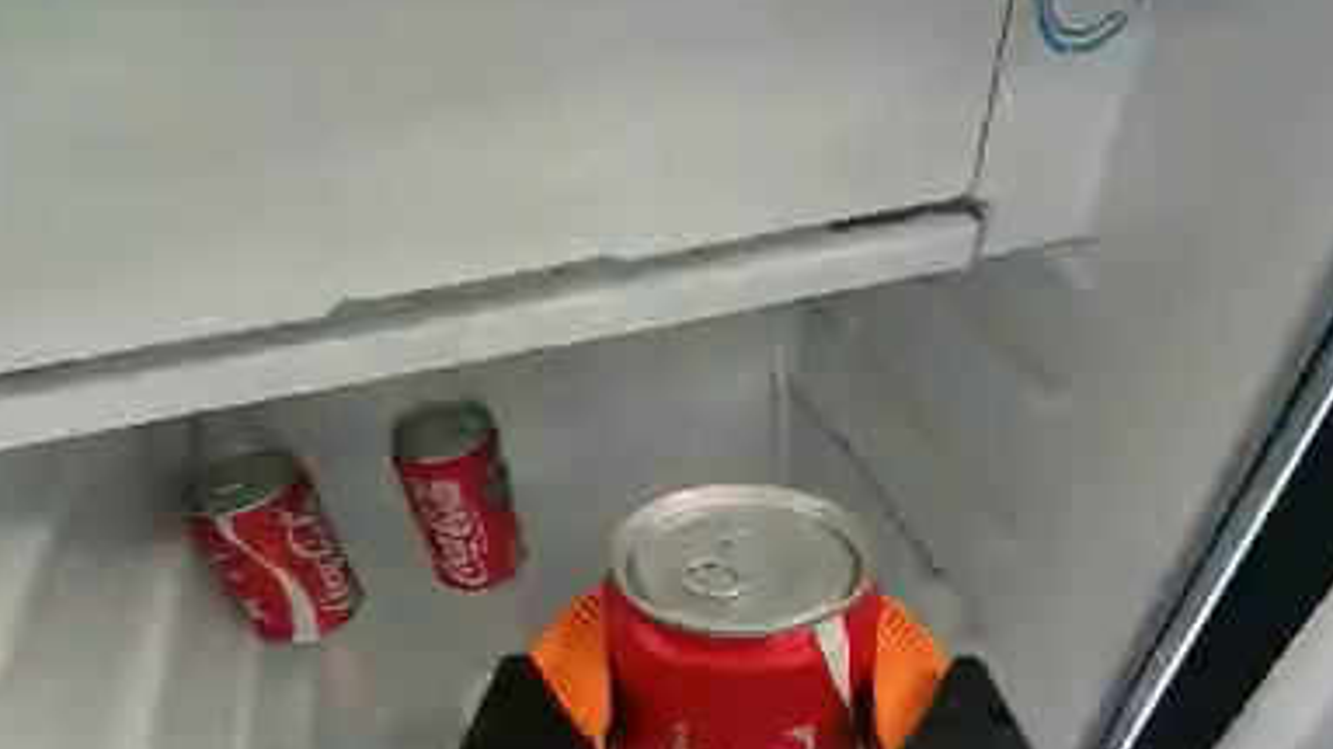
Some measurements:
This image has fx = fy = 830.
Relative to the camera, the red drink can near (746, 604) sits at a depth of 16.0 cm.
The physical length of the red metal can near (450, 465) comes to roughly 10.5 cm.
The red metal can near (450, 465) measures 5.2 cm across.
Going straight from the red drink can near (746, 604) to the fridge near (1139, 123) covers 22.2 cm.
